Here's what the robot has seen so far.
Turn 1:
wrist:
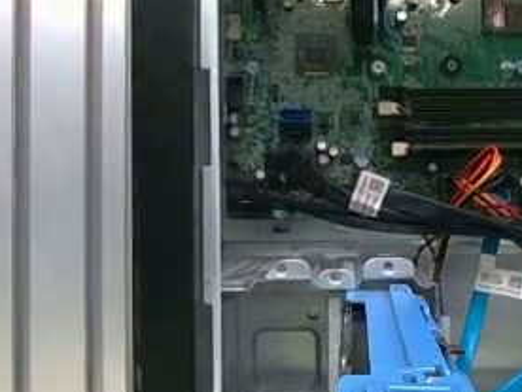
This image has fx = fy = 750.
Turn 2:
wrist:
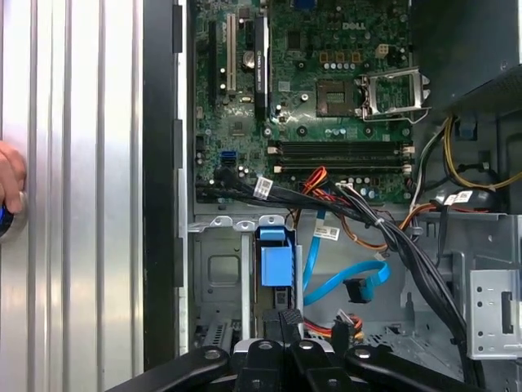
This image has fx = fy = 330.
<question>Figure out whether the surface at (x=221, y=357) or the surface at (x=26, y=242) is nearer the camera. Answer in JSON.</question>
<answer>{"estimate": "surface at (x=221, y=357)"}</answer>
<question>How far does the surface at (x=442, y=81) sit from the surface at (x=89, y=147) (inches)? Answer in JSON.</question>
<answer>{"estimate_in": 15.4}</answer>
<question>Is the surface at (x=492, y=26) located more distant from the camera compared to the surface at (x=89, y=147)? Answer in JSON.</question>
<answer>{"estimate": false}</answer>
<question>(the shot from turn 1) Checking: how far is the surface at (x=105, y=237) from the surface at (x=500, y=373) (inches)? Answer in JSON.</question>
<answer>{"estimate_in": 9.1}</answer>
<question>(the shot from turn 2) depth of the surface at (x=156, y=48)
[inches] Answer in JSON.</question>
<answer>{"estimate_in": 8.0}</answer>
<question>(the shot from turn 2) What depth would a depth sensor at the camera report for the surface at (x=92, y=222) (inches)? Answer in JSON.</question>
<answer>{"estimate_in": 14.8}</answer>
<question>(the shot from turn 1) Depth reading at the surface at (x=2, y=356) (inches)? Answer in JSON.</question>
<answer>{"estimate_in": 17.0}</answer>
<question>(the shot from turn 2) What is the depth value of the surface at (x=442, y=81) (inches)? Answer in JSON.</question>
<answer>{"estimate_in": 12.5}</answer>
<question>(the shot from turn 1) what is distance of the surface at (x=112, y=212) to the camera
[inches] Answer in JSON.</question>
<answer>{"estimate_in": 16.8}</answer>
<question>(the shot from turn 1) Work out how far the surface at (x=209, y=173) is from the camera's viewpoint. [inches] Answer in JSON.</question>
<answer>{"estimate_in": 9.7}</answer>
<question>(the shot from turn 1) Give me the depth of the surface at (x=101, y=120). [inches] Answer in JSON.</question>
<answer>{"estimate_in": 16.9}</answer>
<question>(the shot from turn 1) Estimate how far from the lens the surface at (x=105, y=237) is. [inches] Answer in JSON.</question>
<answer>{"estimate_in": 16.8}</answer>
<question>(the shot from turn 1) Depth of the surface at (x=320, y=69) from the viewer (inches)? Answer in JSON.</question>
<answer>{"estimate_in": 15.5}</answer>
